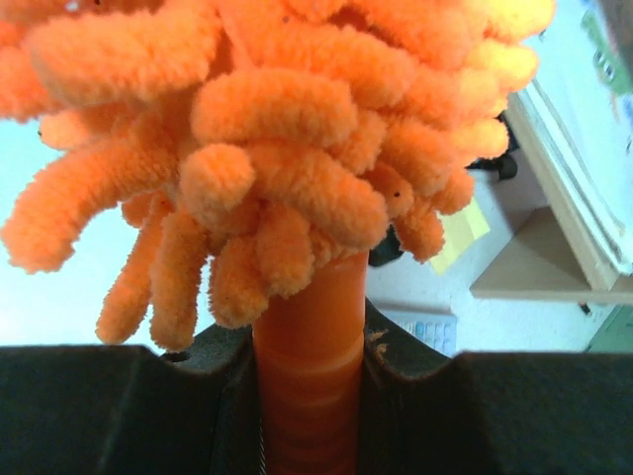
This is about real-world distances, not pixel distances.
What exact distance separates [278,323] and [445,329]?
0.295m

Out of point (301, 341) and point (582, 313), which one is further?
point (582, 313)

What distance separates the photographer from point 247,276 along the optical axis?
0.060 meters

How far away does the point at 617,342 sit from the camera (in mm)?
444

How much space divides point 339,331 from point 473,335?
0.339m

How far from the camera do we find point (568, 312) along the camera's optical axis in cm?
45.0

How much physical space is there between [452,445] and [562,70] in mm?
267

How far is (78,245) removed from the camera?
232 mm

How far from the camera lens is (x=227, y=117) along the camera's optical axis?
0.053 metres

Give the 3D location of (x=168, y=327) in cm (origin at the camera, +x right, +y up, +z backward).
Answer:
(-2.5, -1.4, -6.6)

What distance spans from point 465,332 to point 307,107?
0.365 metres

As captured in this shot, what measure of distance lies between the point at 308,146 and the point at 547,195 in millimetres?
258

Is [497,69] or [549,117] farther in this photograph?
[549,117]

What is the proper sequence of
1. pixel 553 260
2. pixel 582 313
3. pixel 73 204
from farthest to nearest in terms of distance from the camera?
pixel 582 313, pixel 553 260, pixel 73 204

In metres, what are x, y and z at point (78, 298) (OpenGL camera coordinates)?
(-0.140, -0.033, -0.229)

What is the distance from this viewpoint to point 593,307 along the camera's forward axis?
47.4 centimetres

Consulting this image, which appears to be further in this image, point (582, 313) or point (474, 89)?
point (582, 313)

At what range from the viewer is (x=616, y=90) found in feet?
0.841

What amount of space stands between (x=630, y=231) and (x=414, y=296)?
0.160 m

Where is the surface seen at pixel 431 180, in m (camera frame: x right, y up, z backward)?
(0.019, 0.010, -0.063)

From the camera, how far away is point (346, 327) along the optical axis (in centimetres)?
8.0

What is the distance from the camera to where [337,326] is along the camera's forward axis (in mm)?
78

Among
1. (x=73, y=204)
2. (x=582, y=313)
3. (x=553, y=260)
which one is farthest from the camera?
(x=582, y=313)
